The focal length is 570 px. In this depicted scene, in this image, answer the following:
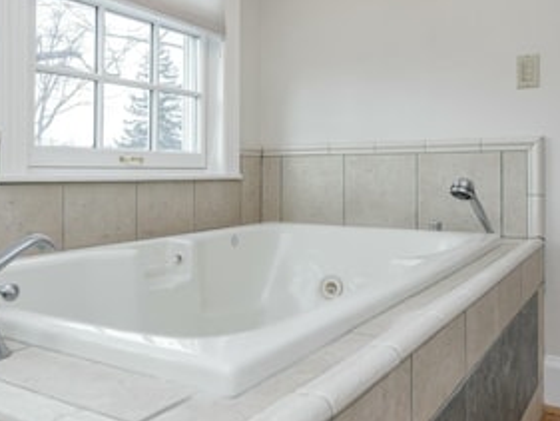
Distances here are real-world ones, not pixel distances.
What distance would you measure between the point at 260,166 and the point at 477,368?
4.97 ft

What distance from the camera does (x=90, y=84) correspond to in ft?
5.78

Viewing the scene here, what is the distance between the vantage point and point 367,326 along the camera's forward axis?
0.83 m

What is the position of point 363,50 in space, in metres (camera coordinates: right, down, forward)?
(0.32, -0.63, 2.20)

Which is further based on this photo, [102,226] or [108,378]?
[102,226]

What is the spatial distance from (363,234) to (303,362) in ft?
4.18

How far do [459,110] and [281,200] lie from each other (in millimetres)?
800

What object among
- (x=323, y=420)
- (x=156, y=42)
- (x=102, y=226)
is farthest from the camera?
(x=156, y=42)

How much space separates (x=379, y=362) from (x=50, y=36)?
55.0 inches

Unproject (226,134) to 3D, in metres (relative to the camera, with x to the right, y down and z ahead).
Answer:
(-0.22, -0.31, 2.24)

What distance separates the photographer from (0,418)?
22.6 inches

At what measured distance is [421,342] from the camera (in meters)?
0.80

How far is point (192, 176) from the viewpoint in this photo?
205 cm

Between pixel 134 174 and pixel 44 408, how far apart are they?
1.29m

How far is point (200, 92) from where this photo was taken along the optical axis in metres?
2.20

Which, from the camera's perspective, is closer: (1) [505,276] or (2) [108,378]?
(2) [108,378]

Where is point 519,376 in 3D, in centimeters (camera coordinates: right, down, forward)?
(62, 42, 154)

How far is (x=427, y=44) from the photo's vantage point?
2.06m

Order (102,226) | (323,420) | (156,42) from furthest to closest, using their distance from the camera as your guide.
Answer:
1. (156,42)
2. (102,226)
3. (323,420)

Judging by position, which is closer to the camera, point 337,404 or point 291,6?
point 337,404

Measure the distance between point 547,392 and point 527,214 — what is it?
0.58m

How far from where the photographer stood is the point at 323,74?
7.51ft

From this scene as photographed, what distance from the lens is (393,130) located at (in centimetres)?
215
